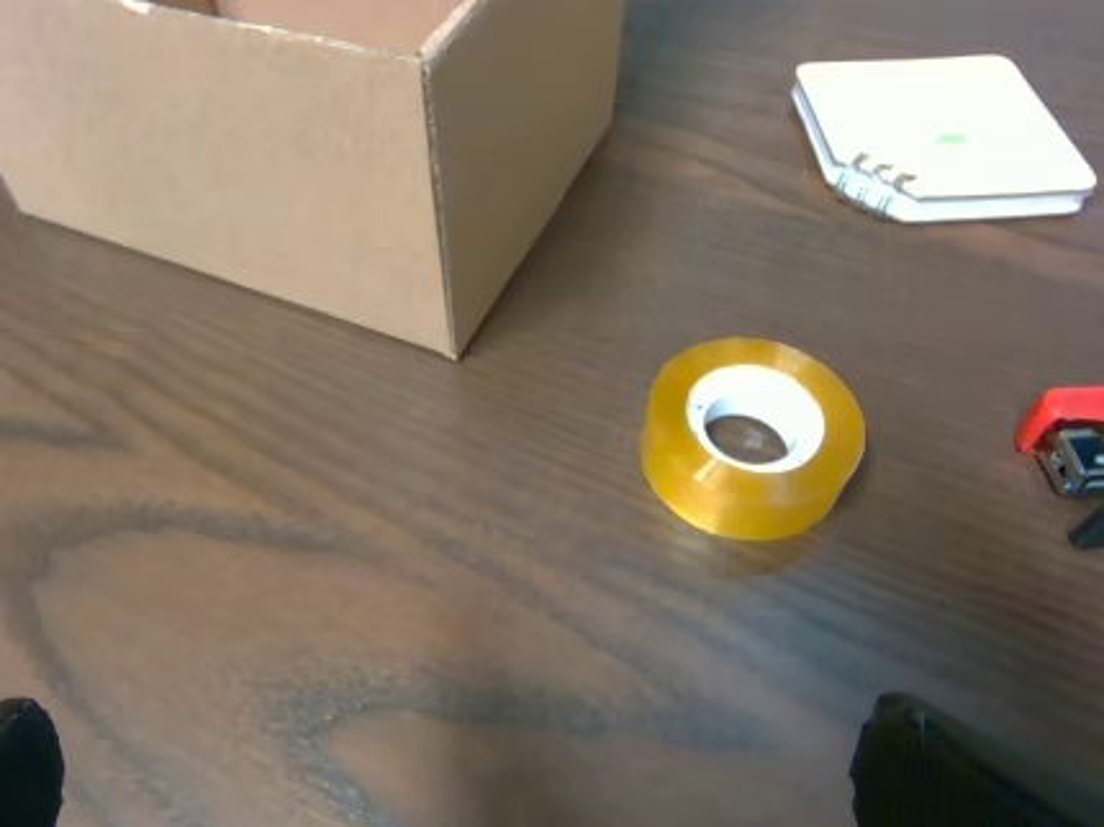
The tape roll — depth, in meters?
0.229
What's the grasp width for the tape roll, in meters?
0.054
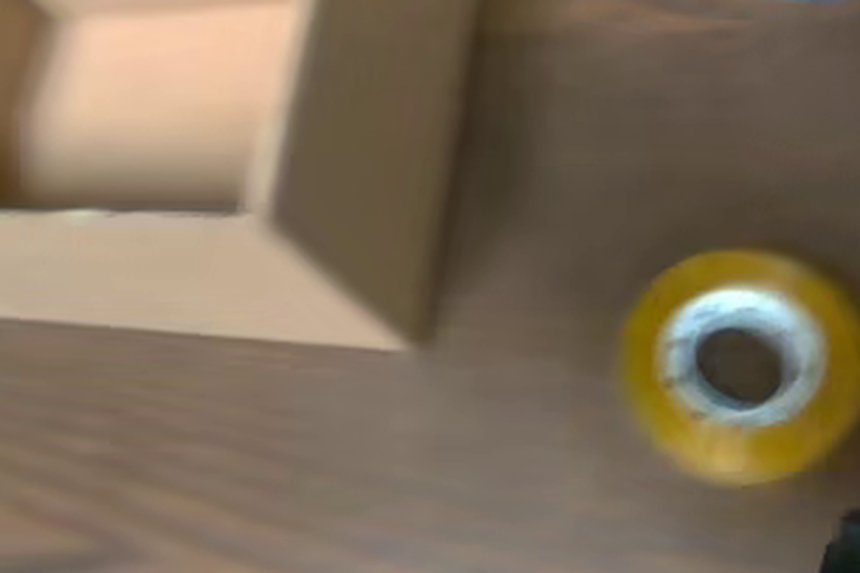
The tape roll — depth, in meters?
0.226
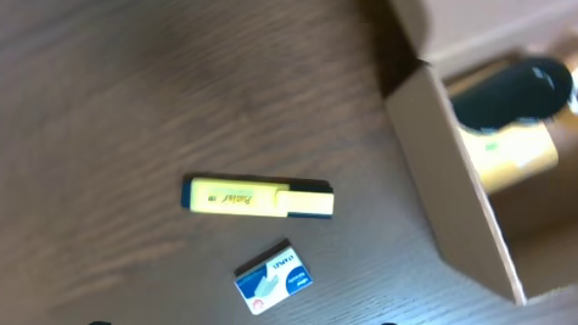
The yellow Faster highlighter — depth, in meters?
0.304
